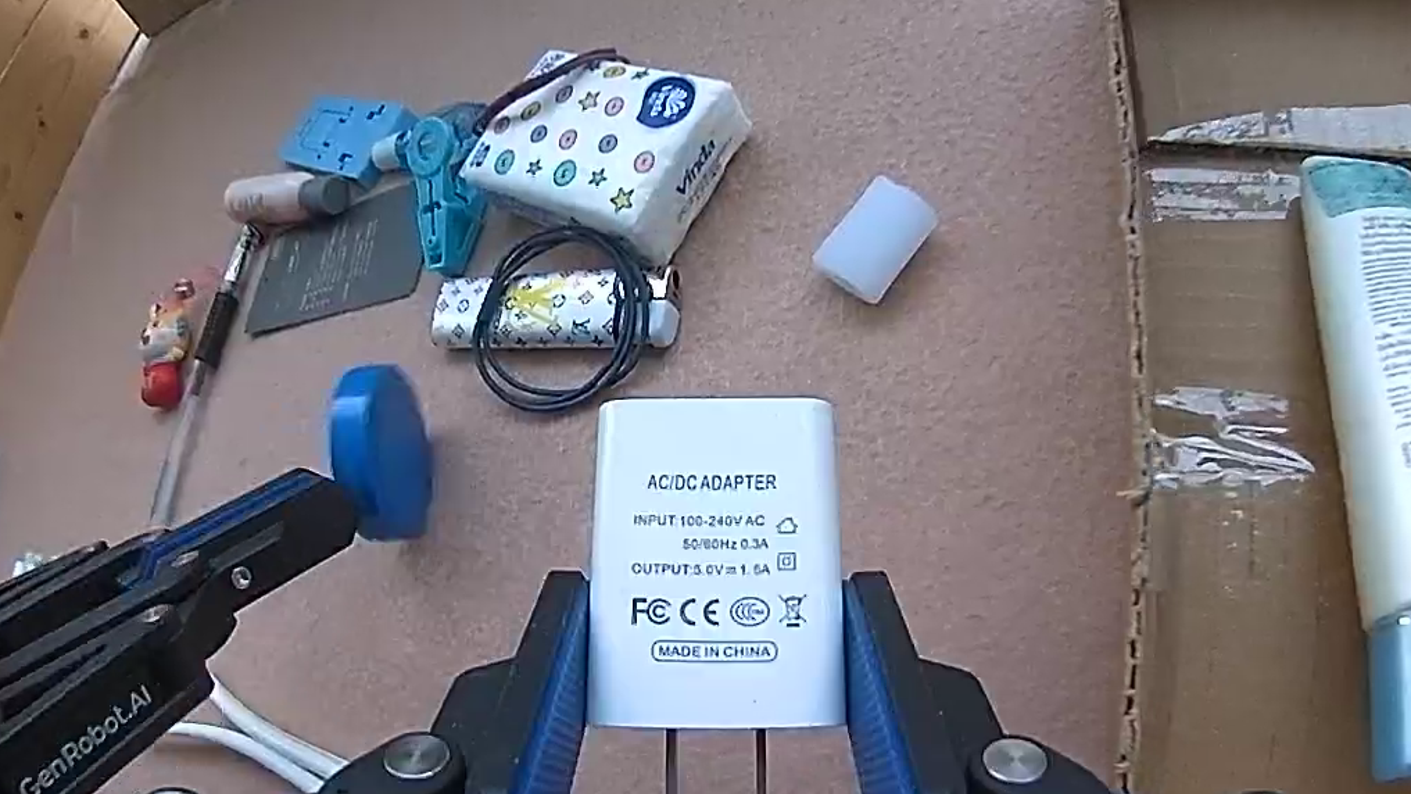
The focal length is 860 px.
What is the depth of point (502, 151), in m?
0.25
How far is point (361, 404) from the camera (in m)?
0.20
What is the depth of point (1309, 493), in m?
0.15
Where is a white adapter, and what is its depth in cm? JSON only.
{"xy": [712, 623], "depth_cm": 10.6}
